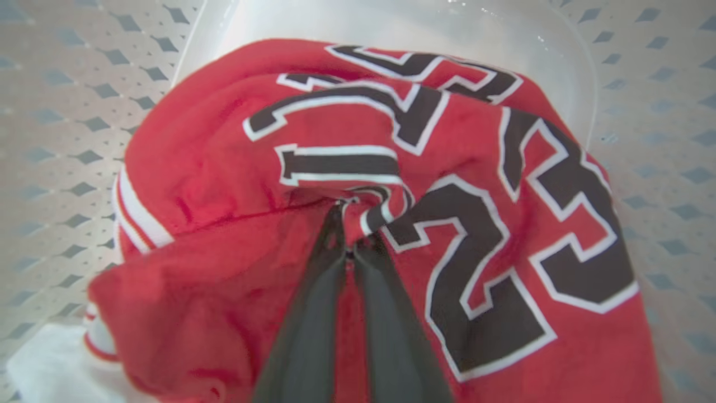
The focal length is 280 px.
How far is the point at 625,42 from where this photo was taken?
0.315ft

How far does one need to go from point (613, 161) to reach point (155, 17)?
18.7cm

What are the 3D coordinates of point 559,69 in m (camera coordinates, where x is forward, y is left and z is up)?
(0.122, -0.092, 0.056)

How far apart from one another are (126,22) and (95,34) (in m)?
0.01

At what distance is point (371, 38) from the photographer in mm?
128

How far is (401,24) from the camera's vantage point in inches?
4.92

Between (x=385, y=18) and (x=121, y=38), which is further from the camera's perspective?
(x=385, y=18)

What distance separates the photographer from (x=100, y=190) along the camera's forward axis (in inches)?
4.31

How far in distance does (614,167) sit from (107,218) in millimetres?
210

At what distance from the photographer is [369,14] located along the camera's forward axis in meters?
0.12

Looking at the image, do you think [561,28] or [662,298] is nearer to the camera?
[662,298]

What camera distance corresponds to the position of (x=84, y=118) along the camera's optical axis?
0.10 meters

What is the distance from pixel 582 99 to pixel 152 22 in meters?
0.18

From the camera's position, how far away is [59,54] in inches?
3.17

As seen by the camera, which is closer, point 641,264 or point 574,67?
point 641,264

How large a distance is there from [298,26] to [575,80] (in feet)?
0.42

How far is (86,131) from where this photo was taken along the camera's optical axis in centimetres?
9.7

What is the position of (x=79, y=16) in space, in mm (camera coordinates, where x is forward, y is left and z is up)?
(81, 89, 56)

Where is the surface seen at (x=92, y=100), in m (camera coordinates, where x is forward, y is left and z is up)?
(0.095, 0.097, 0.034)

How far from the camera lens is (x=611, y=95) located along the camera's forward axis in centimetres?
10.5

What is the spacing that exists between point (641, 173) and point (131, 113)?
0.647 feet
